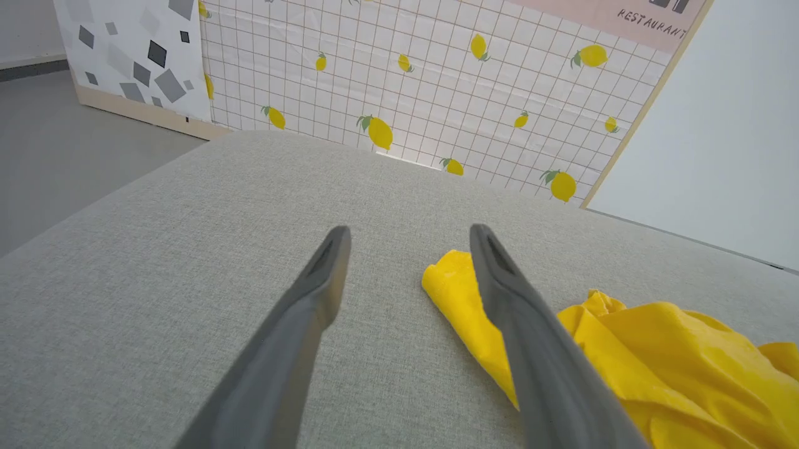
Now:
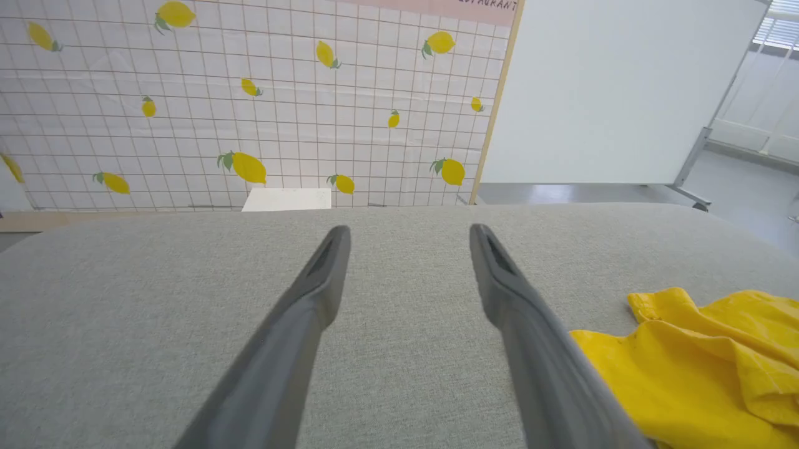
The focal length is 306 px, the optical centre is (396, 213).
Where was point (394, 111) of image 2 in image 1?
[525, 112]
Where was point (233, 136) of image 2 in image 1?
[377, 103]
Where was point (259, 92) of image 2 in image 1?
[411, 69]
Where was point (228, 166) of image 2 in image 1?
[364, 127]
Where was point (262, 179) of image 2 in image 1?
[387, 146]
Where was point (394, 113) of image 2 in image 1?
[523, 114]
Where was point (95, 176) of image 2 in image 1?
[263, 108]
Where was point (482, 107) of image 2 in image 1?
[615, 129]
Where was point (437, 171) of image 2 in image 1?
[547, 181]
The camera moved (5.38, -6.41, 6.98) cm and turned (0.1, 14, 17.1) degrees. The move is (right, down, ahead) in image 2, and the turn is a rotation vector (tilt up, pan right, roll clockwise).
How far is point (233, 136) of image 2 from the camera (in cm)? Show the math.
In image 1: (377, 103)
Lens distortion: small
Without the rotation = (377, 103) rotated by (-0.1, -14, -17.1) degrees = (266, 120)
Parallax in x = 266 - 233 = 33 px
Pixels from centre = 266 - 396 = -130 px
Depth = (focal length × move right - pixels from centre × move ahead) / parallax = (306 × 5.38 - (-130) × 6.98) / 33 = (1646.28 - (-907.4)) / 33 = 2553.68 / 33 = 77.4 cm
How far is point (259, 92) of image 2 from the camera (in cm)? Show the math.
In image 1: (411, 69)
Lens distortion: small
Without the rotation = (411, 69) rotated by (-0.1, -14, -17.1) degrees = (292, 78)
Parallax in x = 292 - 259 = 33 px
Pixels from centre = 292 - 396 = -104 px
Depth = (focal length × move right - pixels from centre × move ahead) / parallax = (306 × 5.38 - (-104) × 6.98) / 33 = (1646.28 - (-725.92)) / 33 = 2372.2 / 33 = 71.9 cm
